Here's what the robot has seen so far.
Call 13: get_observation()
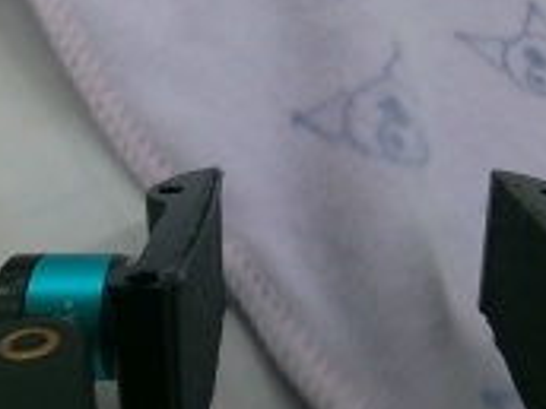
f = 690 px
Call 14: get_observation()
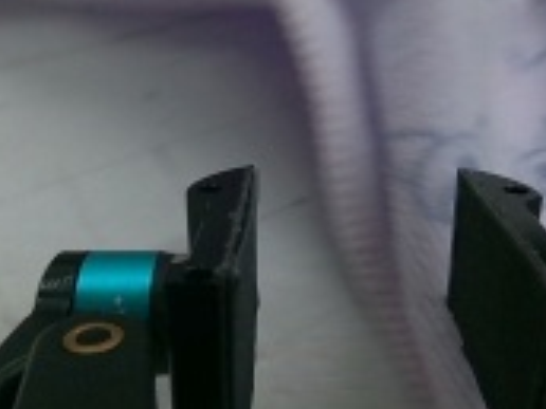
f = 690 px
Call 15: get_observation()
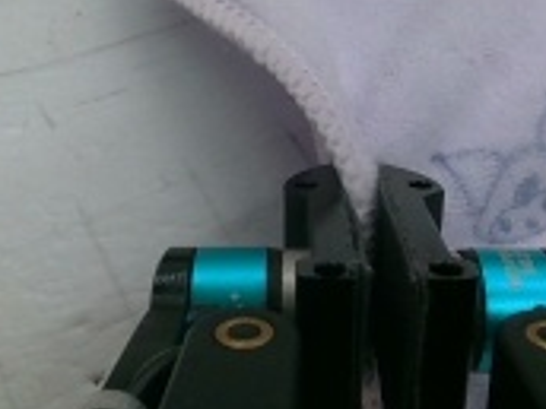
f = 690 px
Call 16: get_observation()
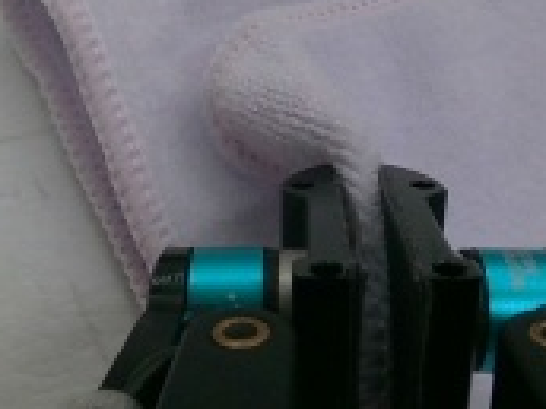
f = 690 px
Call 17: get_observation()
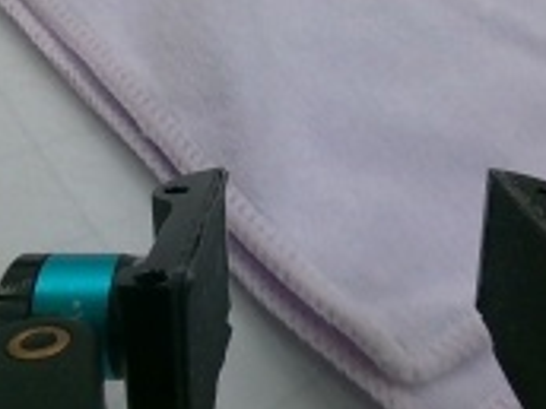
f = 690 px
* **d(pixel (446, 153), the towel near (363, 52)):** 40 mm.
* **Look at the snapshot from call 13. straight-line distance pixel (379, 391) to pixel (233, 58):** 65 mm.
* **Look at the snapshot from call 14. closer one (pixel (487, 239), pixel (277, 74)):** Pixel (487, 239).
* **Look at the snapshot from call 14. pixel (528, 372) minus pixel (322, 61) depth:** -57 mm.
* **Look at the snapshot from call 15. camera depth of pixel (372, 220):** 94 mm.
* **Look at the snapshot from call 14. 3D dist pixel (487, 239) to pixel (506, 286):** 8 mm.
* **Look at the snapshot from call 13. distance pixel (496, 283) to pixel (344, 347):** 22 mm.
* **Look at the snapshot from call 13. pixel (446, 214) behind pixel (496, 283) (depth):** 22 mm.
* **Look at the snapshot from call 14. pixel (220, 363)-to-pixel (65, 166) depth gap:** 61 mm.
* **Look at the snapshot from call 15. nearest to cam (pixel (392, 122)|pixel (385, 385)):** Pixel (385, 385).
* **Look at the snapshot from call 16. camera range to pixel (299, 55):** 131 mm.
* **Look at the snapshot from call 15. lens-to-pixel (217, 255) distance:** 84 mm.
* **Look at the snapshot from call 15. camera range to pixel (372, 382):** 88 mm.
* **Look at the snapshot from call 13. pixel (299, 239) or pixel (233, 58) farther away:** Pixel (233, 58).
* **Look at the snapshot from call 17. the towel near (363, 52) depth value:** 198 mm.
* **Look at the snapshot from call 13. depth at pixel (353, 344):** 94 mm.
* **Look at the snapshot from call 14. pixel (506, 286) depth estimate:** 85 mm.
